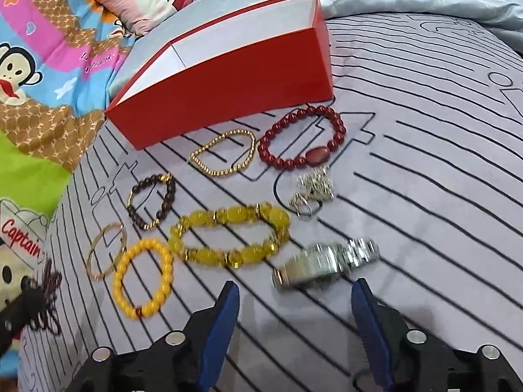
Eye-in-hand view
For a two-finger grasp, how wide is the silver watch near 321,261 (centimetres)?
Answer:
1.8 centimetres
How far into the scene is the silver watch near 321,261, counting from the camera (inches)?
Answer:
4.8 inches
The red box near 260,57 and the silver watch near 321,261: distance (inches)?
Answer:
6.1 inches
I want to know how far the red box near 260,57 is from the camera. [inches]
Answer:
6.7 inches
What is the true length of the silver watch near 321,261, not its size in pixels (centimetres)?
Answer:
5.3 centimetres
